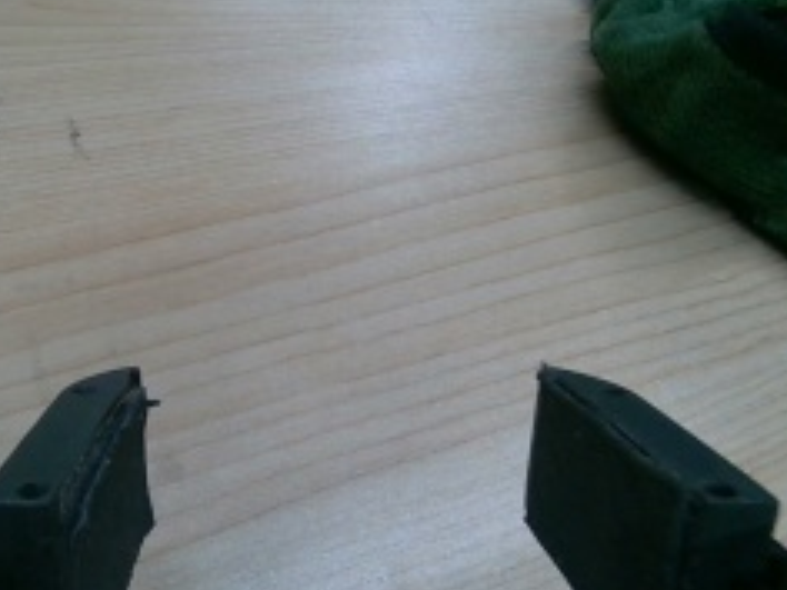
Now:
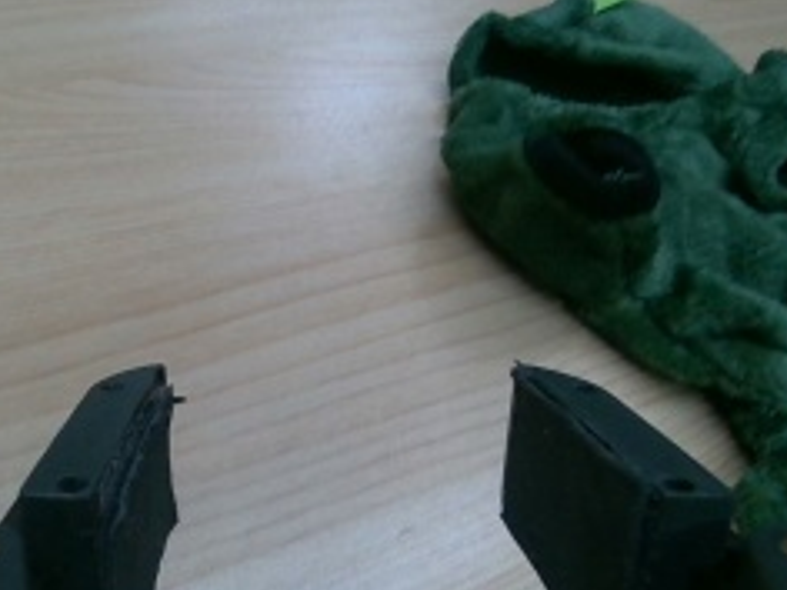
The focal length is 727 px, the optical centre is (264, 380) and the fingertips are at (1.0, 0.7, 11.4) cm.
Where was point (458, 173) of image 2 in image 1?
[619, 66]
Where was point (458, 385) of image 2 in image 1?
[621, 292]
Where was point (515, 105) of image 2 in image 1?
out of view
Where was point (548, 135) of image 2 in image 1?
[738, 11]
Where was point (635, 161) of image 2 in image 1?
out of view
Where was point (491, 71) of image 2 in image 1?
out of view
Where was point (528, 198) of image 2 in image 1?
[711, 82]
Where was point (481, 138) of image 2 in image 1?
[646, 26]
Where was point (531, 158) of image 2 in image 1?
[718, 36]
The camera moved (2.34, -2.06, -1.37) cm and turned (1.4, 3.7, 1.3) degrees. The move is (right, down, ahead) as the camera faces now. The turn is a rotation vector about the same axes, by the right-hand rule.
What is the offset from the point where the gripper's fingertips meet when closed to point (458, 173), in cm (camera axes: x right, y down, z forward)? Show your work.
Match in image 1: (619, 66)
Lens distortion: small
Without the rotation = (619, 66) rotated by (-1.4, -3.7, -1.3) degrees = (553, 88)
Disparity in x = 553 - 458 = 95 px
Pixels from centre = 553 - 264 = 289 px
Depth = (focal length * move right - pixels from centre * move ahead) / disparity = (727 * 2.34 - 289 * (-1.37)) / 95 = (1701.18 - (-395.93)) / 95 = 2097.11 / 95 = 22.1 cm
Right of the camera = (x - centre x) * depth / focal length = (458 - 264) * 22.1 / 727 = 5.9 cm
Down from the camera = (y - centre y) * depth / focal length = (173 - 380) * 22.1 / 727 = -6.3 cm
From the fingertips = (right, down, depth) - fingertips = (5.9, -6.3, 22.1) - (1.0, 0.7, 11.4) = (4.9, -7.0, 10.7) cm
Between the fingers? no
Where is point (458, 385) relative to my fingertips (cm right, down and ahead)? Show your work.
Match in image 1: (621, 292)
Lens distortion: small
Without the rotation = (621, 292) rotated by (-1.4, -3.7, -1.3) degrees = (562, 305)
Disparity in x = 562 - 458 = 104 px
Pixels from centre = 562 - 264 = 298 px
Depth = (focal length * move right - pixels from centre * move ahead) / disparity = (727 * 2.34 - 298 * (-1.37)) / 104 = (1701.18 - (-408.26)) / 104 = 2109.44 / 104 = 20.3 cm
Right of the camera = (x - centre x) * depth / focal length = (458 - 264) * 20.3 / 727 = 5.4 cm
Down from the camera = (y - centre y) * depth / focal length = (385 - 380) * 20.3 / 727 = 0.1 cm
From the fingertips = (right, down, depth) - fingertips = (5.4, 0.1, 20.3) - (1.0, 0.7, 11.4) = (4.4, -0.6, 8.9) cm
Between the fingers? no
